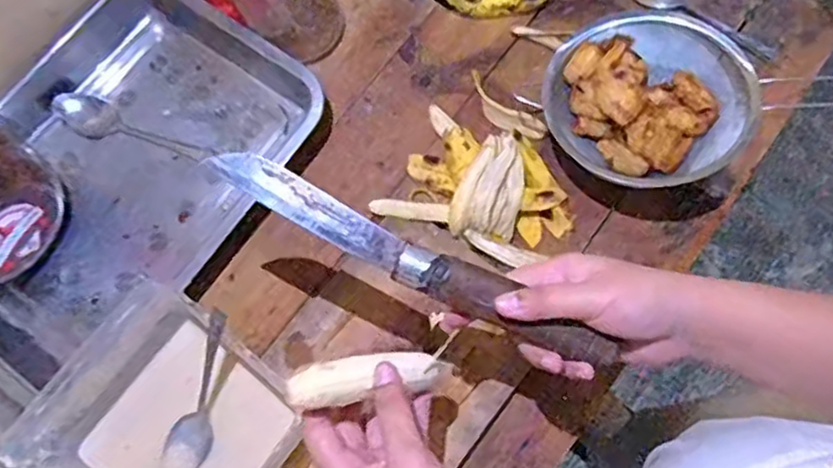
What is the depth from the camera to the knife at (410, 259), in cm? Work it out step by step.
Edge pixels: (206, 159), (616, 360)
Actual size parallel to the image plane ~ 27.4 cm
Size in pixels = sqrt((616 - 206)**2 + (360 - 159)**2) = 457 px
Focal length ~ 670 px
Distance from the camera = focal length * actual size / size in pixels = 670 * 27.4 / 457 = 40.2 cm
